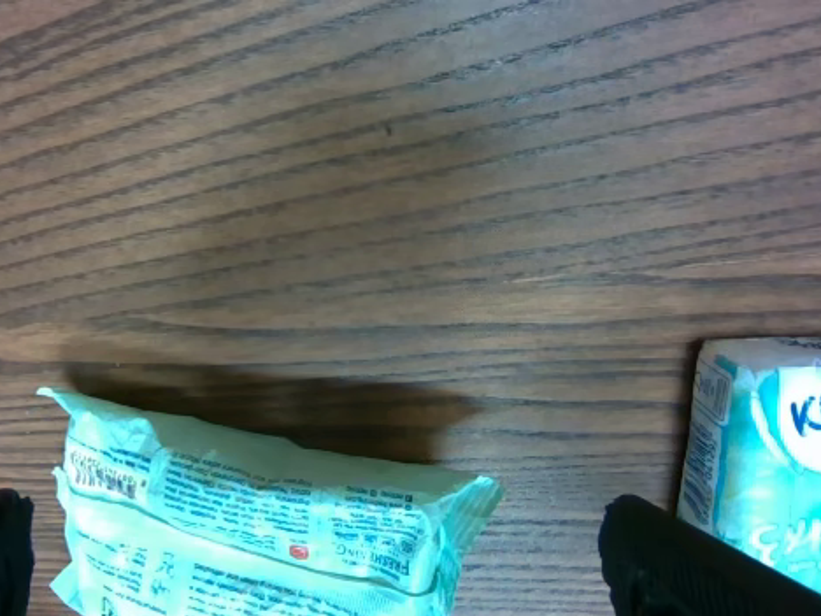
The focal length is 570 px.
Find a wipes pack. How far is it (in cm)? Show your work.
Pixel: (239, 532)
Edges: (62, 503), (454, 583)
Span in the image = √((454 − 62)² + (583 − 503)²) = 400 px
Real span ≈ 11.4 cm
Depth = focal length × real span ÷ span in the image = 570 × 11.4 ÷ 400 = 16.2 cm
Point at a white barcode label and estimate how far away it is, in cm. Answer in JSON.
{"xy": [704, 450], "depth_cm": 13.9}
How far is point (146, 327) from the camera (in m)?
0.168
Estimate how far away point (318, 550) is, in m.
0.147
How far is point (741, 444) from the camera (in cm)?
12.7
